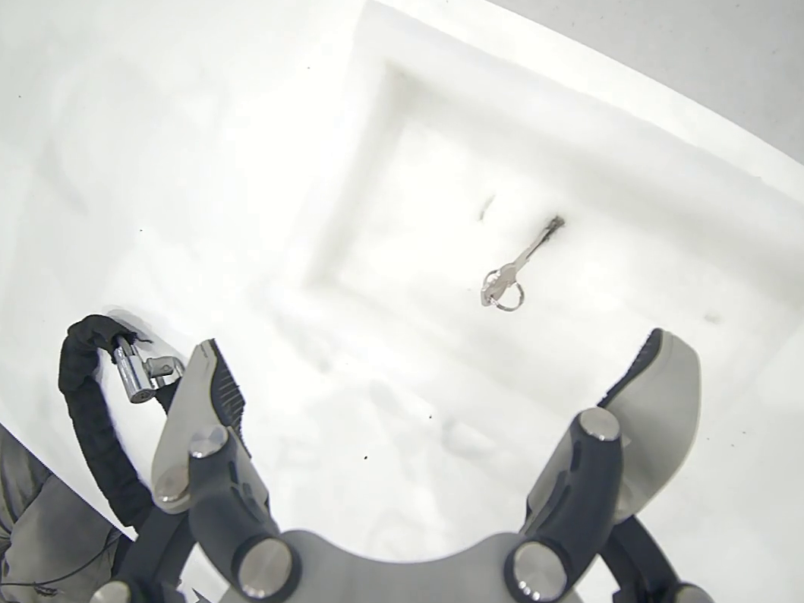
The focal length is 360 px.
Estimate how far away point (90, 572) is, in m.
0.68
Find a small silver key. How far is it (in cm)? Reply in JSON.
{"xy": [499, 280], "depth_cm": 19.9}
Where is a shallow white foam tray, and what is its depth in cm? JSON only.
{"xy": [451, 152], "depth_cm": 19.0}
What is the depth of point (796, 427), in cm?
18.5
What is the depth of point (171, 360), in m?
0.30
